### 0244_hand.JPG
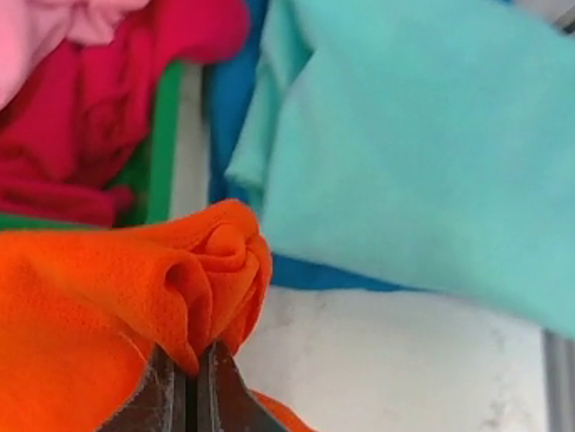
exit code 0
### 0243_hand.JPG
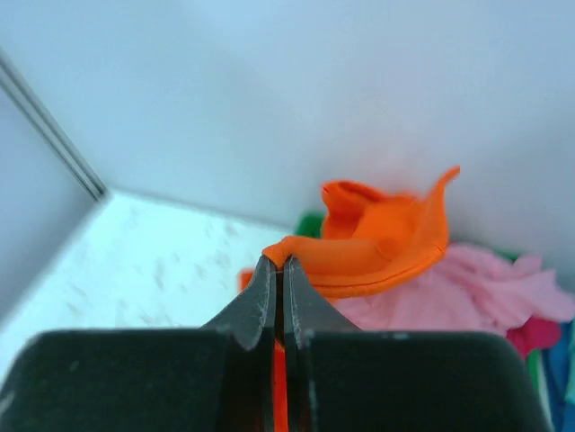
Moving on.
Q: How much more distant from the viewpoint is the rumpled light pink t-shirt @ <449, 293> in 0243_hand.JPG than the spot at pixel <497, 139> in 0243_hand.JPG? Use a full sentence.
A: The rumpled light pink t-shirt @ <449, 293> in 0243_hand.JPG sits deeper in the scene than the spot at pixel <497, 139> in 0243_hand.JPG, by 7.9 centimeters.
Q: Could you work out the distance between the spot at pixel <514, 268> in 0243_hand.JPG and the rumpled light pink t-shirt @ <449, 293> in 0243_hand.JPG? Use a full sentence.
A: Measured point to point, the spot at pixel <514, 268> in 0243_hand.JPG and the rumpled light pink t-shirt @ <449, 293> in 0243_hand.JPG are 13.0 centimeters apart.
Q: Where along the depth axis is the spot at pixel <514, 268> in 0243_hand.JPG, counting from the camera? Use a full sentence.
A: The depth of the spot at pixel <514, 268> in 0243_hand.JPG is 54.4 centimeters.
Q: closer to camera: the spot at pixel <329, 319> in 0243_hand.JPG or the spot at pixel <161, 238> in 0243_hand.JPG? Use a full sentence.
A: Looking at the spot at pixel <329, 319> in 0243_hand.JPG and the spot at pixel <161, 238> in 0243_hand.JPG, what sits nearer the lens is the spot at pixel <329, 319> in 0243_hand.JPG.
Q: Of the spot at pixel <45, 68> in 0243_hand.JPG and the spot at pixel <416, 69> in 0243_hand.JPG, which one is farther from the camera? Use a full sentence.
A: Depth comparison of the spot at pixel <416, 69> in 0243_hand.JPG and the spot at pixel <45, 68> in 0243_hand.JPG: the farther is the spot at pixel <45, 68> in 0243_hand.JPG.
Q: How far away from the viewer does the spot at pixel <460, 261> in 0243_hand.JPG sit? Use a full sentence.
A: From the lens, the spot at pixel <460, 261> in 0243_hand.JPG is about 53.7 centimeters away.
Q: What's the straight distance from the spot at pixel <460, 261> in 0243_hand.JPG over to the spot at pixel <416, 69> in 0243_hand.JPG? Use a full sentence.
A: The spot at pixel <460, 261> in 0243_hand.JPG and the spot at pixel <416, 69> in 0243_hand.JPG sit about 29.9 centimeters from each other.
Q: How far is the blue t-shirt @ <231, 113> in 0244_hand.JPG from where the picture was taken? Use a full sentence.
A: The blue t-shirt @ <231, 113> in 0244_hand.JPG lies at roughly 37.8 centimeters from the camera.
